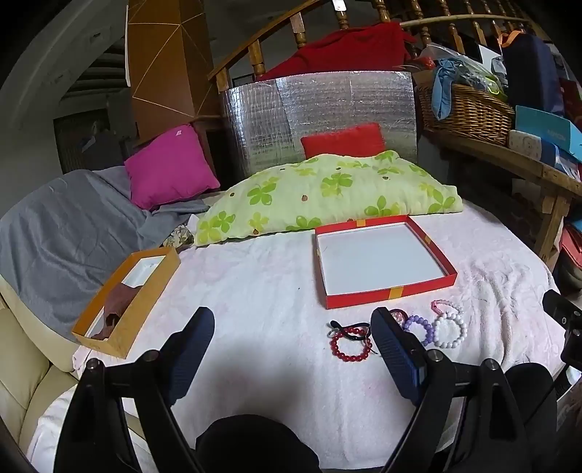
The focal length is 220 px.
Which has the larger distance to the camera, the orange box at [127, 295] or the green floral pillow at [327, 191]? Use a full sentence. From the camera's viewpoint, the farther of the orange box at [127, 295] and the green floral pillow at [327, 191] is the green floral pillow.
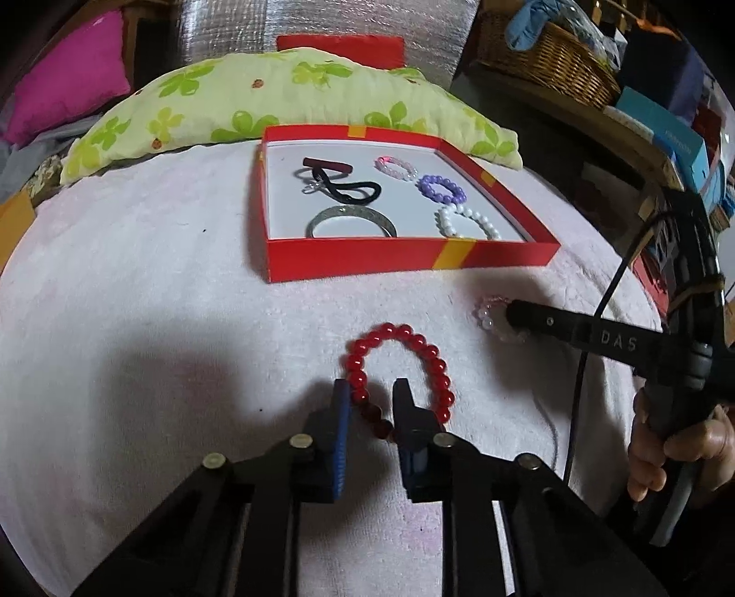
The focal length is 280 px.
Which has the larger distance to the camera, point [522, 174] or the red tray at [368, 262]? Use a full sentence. From the camera's viewpoint, the farther of point [522, 174] and the red tray at [368, 262] is point [522, 174].
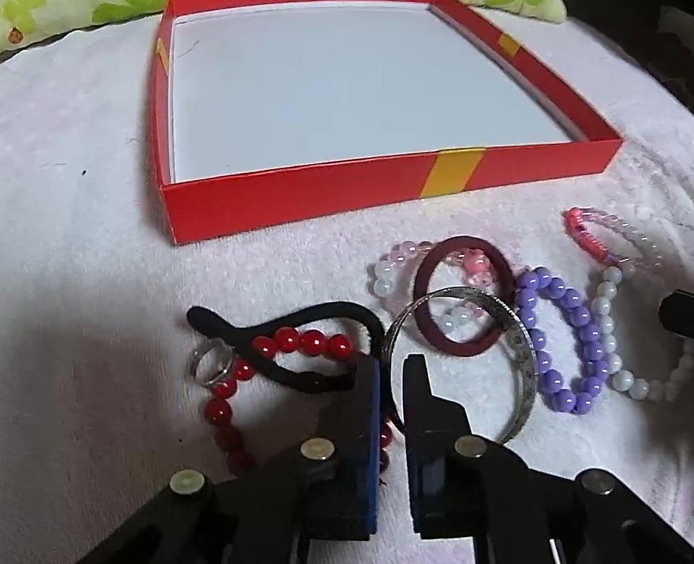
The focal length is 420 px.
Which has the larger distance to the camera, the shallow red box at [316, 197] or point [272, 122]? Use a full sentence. From the camera's viewpoint, the farther of the shallow red box at [316, 197] and point [272, 122] is point [272, 122].
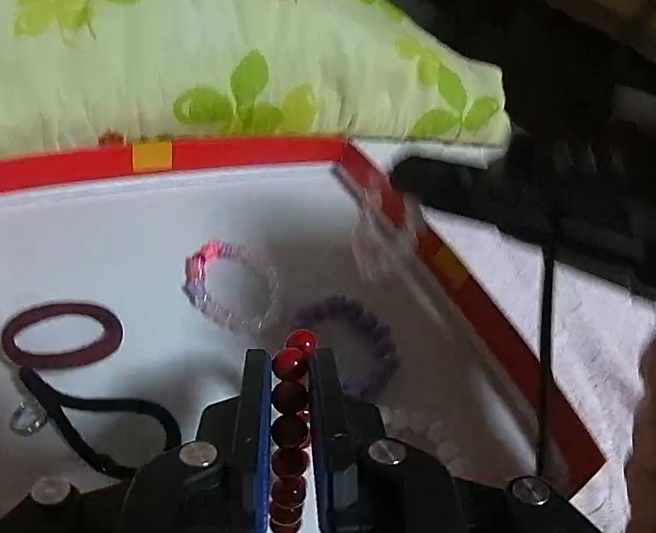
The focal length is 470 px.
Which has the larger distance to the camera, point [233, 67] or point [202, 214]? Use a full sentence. From the camera's viewpoint, the farther of point [233, 67] and point [202, 214] is point [233, 67].
